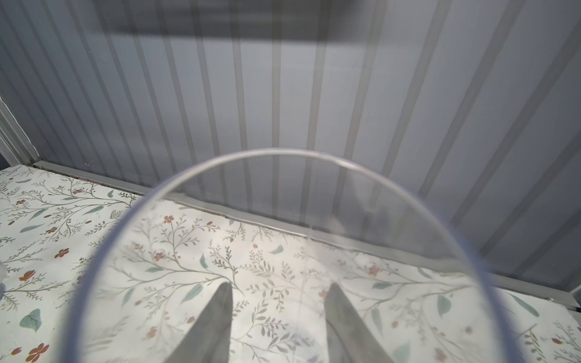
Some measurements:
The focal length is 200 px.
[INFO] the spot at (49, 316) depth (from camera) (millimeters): 250
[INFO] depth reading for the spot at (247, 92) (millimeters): 301
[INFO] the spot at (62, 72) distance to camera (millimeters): 394
